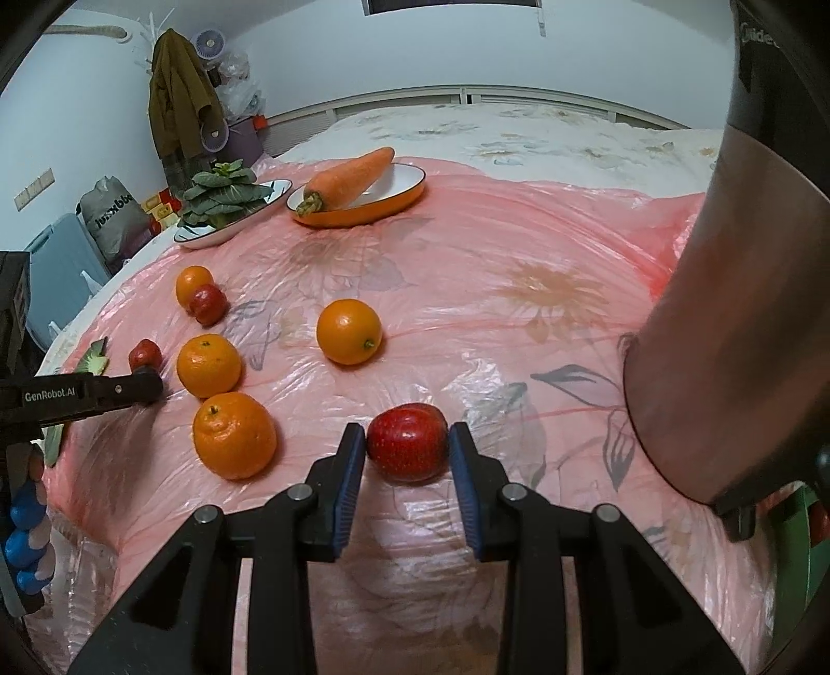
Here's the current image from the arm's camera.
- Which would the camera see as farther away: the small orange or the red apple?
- The small orange
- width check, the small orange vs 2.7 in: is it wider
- No
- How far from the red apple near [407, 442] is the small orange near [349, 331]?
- 3.0 in
